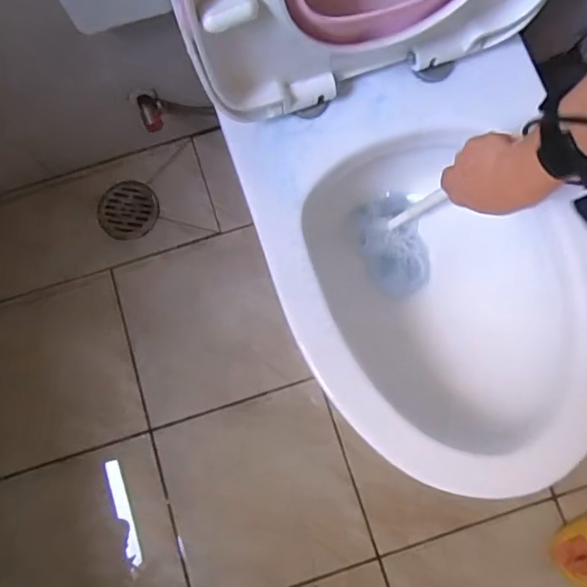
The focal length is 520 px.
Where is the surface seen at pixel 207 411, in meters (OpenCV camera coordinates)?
(-0.148, 0.201, 0.884)

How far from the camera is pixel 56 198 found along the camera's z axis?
38.06 inches

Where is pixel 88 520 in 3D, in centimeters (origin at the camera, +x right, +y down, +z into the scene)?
(-33.9, 37.5, 85.3)

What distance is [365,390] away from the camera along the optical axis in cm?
53.4

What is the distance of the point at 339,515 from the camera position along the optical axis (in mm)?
846

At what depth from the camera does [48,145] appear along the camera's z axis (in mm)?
869

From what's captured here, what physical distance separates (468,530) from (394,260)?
0.472 m

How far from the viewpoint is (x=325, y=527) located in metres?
0.842

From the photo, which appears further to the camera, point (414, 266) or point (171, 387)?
point (171, 387)

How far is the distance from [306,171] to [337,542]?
0.599 m

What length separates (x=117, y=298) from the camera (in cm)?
93.5

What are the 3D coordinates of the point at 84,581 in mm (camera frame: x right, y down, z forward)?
(-335, 461, 827)

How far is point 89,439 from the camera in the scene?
34.92 inches

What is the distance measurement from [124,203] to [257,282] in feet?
0.965

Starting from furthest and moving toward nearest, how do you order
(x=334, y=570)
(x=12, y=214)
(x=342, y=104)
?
(x=12, y=214)
(x=334, y=570)
(x=342, y=104)

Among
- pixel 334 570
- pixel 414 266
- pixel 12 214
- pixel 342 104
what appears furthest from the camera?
pixel 12 214

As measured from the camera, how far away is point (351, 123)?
589mm

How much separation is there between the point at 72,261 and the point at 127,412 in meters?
0.291

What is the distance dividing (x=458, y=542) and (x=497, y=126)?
0.646 meters

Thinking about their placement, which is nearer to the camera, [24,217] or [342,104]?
[342,104]

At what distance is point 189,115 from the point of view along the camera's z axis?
3.027 feet

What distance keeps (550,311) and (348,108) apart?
1.071ft

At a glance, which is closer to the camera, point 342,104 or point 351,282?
point 342,104
